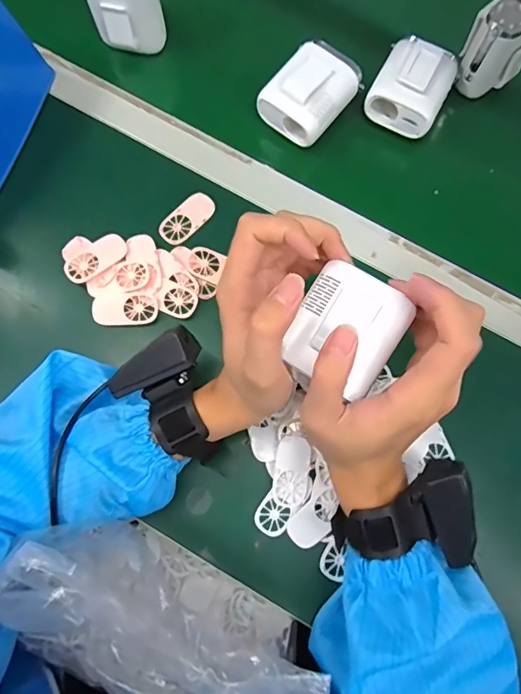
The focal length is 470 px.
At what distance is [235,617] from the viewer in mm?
401

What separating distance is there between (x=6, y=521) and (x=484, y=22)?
57.5cm

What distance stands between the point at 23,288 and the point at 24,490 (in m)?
0.192

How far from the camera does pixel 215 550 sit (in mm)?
387

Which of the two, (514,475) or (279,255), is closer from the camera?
(279,255)

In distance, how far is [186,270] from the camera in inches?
16.94

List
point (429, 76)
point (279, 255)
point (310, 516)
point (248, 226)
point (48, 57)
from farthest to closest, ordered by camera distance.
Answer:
point (48, 57), point (429, 76), point (310, 516), point (279, 255), point (248, 226)

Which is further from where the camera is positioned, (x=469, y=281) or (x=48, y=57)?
(x=48, y=57)

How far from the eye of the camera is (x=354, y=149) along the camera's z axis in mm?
494

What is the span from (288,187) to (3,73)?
0.275 m

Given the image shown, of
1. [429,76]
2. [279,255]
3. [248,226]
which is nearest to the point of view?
[248,226]

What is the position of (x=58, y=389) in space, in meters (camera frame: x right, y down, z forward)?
(-0.162, 0.034, 0.378)

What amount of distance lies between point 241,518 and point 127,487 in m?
0.110

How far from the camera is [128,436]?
0.329 m

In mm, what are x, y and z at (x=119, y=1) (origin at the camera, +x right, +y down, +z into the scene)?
(-131, -321, 437)

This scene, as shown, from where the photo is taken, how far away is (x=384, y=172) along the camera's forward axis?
511 millimetres

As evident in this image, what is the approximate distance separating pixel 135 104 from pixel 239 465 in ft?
1.202

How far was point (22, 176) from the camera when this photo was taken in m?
0.464

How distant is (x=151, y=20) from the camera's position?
46.5 centimetres

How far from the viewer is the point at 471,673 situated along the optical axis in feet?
0.992

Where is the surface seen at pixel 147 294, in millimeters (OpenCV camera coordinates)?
(-101, -47, 423)

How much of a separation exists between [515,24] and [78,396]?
49.3 centimetres

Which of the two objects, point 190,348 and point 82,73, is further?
point 82,73
